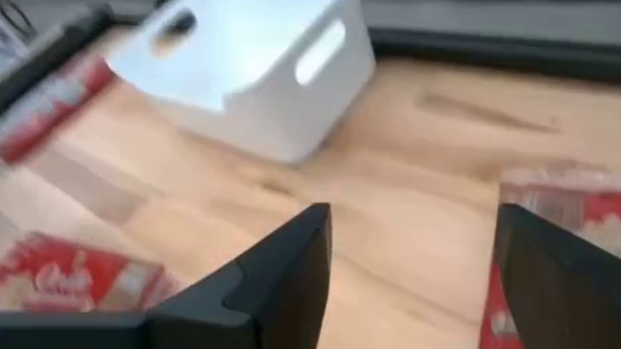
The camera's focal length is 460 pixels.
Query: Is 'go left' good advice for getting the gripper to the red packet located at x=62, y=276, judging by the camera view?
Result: yes
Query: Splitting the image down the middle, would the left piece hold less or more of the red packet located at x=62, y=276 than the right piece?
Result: more
